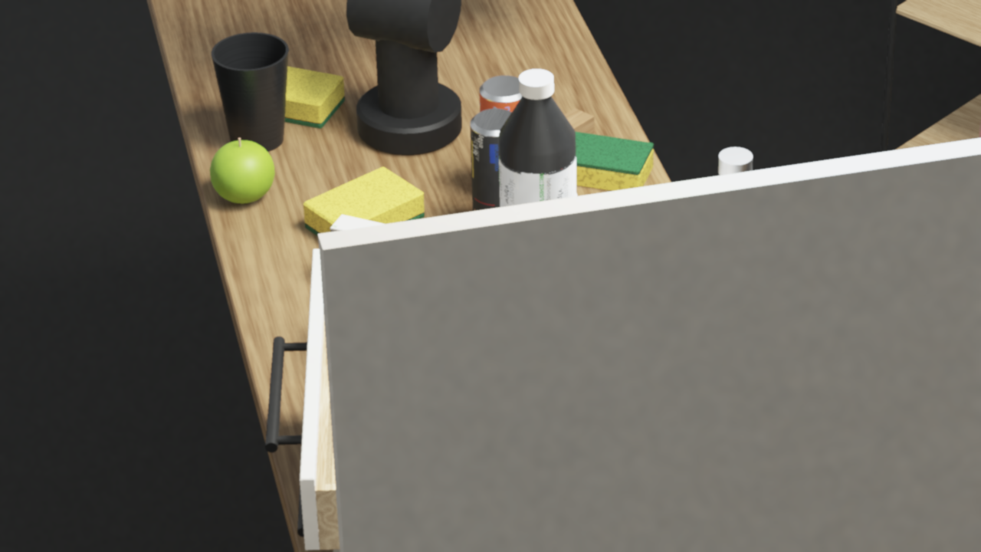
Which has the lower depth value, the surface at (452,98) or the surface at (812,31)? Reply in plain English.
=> Measured from the camera, the closer of the surface at (452,98) and the surface at (812,31) is the surface at (452,98).
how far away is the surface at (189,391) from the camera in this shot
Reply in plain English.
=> The estimated depth of the surface at (189,391) from the camera is 3.92 meters.
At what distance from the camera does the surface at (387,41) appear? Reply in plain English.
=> The distance from the camera to the surface at (387,41) is 2.97 meters.
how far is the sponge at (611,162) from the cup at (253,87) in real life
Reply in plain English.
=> The 3D distance between the cup at (253,87) and the sponge at (611,162) comes to 0.40 meters.
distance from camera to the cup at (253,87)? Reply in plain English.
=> Looking through the camera, the cup at (253,87) is about 2.97 meters away.
